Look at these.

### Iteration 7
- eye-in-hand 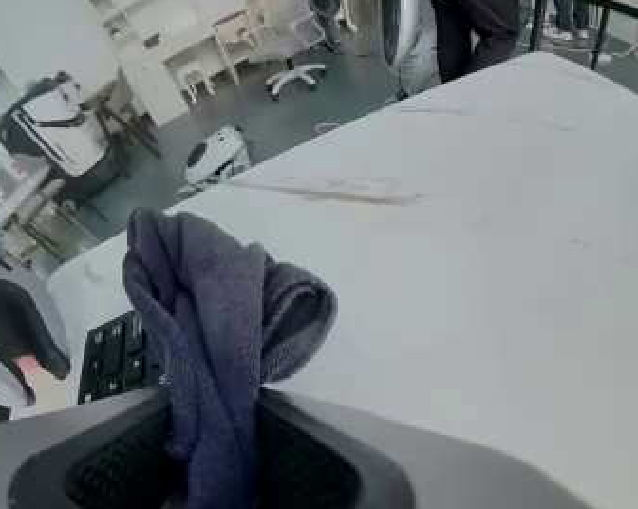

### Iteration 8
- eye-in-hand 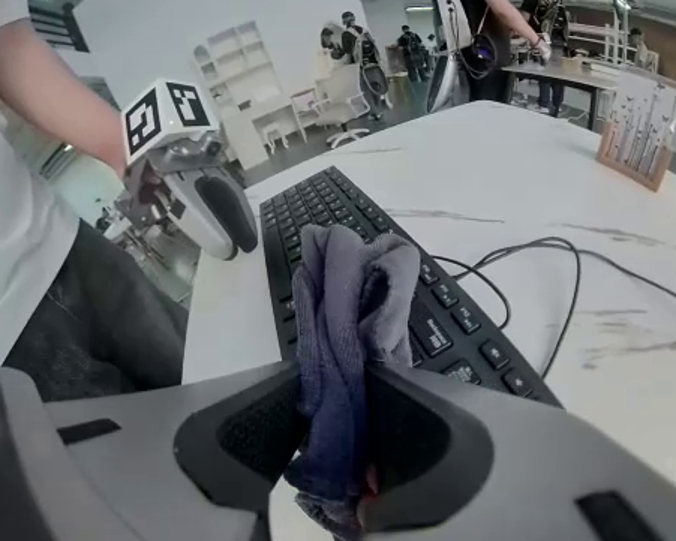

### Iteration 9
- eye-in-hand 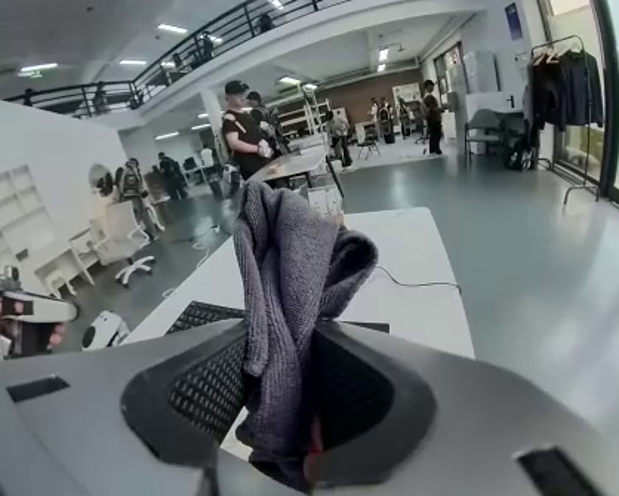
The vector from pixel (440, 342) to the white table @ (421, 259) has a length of 0.21 m.
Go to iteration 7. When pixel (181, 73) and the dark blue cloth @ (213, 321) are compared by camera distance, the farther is pixel (181, 73).
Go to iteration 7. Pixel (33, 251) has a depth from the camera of 1.63 m.
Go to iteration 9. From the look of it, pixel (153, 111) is 3.88 m from the camera.
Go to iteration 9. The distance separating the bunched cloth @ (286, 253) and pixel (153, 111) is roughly 6.15 m.
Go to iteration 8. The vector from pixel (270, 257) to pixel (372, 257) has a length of 0.14 m.
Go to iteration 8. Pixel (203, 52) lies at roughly 1.87 m from the camera.
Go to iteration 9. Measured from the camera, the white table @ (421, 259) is 0.48 m away.
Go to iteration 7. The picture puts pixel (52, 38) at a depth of 1.52 m.
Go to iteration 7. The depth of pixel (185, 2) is 2.04 m.
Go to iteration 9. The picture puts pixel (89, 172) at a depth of 2.31 m.
